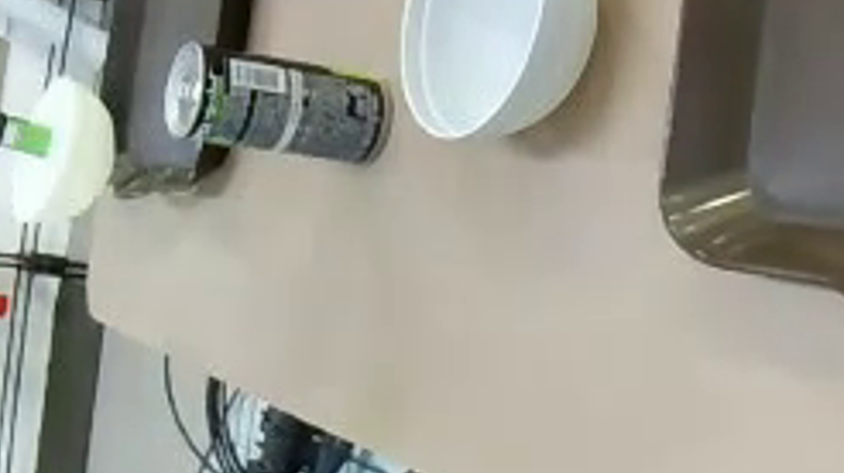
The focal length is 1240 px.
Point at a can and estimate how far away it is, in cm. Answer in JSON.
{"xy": [259, 104], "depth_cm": 64.3}
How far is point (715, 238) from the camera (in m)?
0.431
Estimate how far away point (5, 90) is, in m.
3.759
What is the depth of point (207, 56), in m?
0.635
